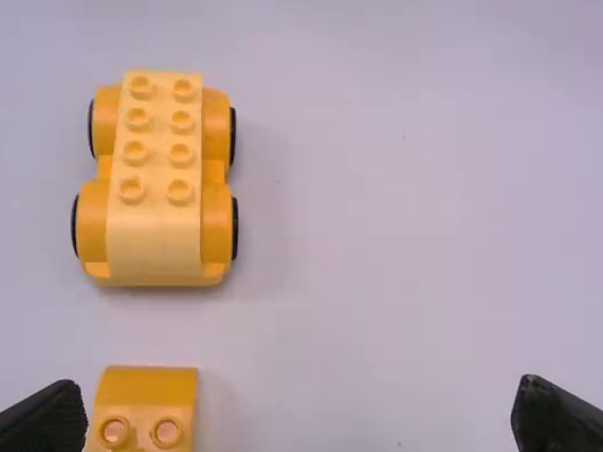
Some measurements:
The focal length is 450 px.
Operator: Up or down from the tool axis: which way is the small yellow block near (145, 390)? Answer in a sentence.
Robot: In the gripper's own frame, the vertical direction toward the small yellow block near (145, 390) is down.
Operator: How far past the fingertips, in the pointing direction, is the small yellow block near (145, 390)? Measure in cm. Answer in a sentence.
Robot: The approach-axis offset between the TCP and the small yellow block near (145, 390) is 4.0 cm.
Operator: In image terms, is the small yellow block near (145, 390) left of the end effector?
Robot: Yes
